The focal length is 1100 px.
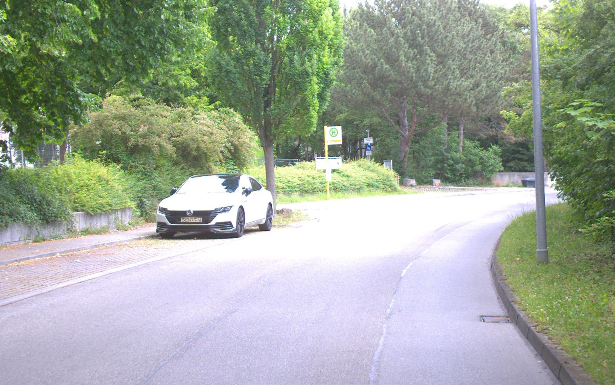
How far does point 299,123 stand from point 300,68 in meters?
1.65

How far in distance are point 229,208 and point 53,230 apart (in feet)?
12.3

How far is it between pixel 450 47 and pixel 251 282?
58.7 meters

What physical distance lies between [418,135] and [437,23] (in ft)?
29.3

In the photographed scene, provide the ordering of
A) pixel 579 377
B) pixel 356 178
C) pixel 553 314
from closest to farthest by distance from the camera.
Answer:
pixel 579 377, pixel 553 314, pixel 356 178

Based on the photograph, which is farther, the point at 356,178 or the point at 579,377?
the point at 356,178

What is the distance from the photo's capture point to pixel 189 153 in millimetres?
33776

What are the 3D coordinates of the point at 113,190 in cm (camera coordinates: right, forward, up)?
(-452, 2588, -4)

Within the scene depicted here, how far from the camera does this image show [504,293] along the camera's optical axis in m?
14.1

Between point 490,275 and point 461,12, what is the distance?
191ft

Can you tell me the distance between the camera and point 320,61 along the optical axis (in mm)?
29798

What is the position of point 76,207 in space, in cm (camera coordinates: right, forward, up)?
(-486, 2332, -40)

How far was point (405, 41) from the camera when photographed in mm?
69598

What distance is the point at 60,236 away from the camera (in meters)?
22.6

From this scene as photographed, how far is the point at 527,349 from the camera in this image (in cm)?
965

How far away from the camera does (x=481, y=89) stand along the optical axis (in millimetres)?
73270

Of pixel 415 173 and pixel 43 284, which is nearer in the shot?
pixel 43 284

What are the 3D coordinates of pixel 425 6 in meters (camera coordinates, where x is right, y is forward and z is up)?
(7.92, 72.41, 11.91)

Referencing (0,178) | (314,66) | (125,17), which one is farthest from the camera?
(314,66)

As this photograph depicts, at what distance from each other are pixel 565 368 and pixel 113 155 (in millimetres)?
24051

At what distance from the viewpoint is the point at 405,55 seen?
6973 cm

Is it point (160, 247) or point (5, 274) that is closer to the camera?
point (5, 274)

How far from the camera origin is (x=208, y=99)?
43380 mm
